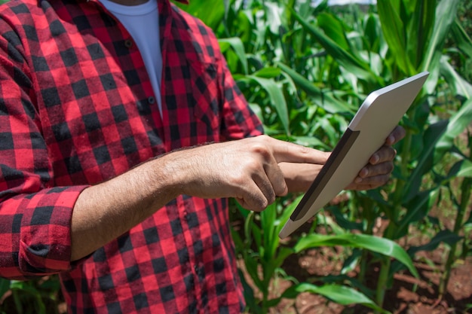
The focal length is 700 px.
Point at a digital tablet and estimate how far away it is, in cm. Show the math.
Pixel: (357, 147)
Endpoints: (282, 237), (425, 71)
Size in the image = sqrt((425 - 282)^2 + (237 - 71)^2) = 219 px
Actual size ≈ 25.1 cm
Distance from the camera = focal length * actual size / size in the image = 700 * 25.1 / 219 = 80.2 cm
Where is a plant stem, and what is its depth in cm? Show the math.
Pixel: (393, 218)
Endpoints: (378, 304), (410, 117)
Size in the image = sqrt((410 - 378)^2 + (304 - 117)^2) = 190 px
Actual size ≈ 41.1 cm
Distance from the camera = focal length * actual size / size in the image = 700 * 41.1 / 190 = 151.4 cm
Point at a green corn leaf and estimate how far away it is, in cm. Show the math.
Pixel: (360, 244)
Endpoints: (299, 239), (409, 257)
Size in the image = sqrt((409 - 299)^2 + (257 - 239)^2) = 111 px
Actual size ≈ 21.2 cm
Distance from the camera = focal length * actual size / size in the image = 700 * 21.2 / 111 = 133.7 cm
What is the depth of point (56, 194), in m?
0.84
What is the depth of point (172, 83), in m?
1.04
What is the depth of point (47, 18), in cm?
94.6
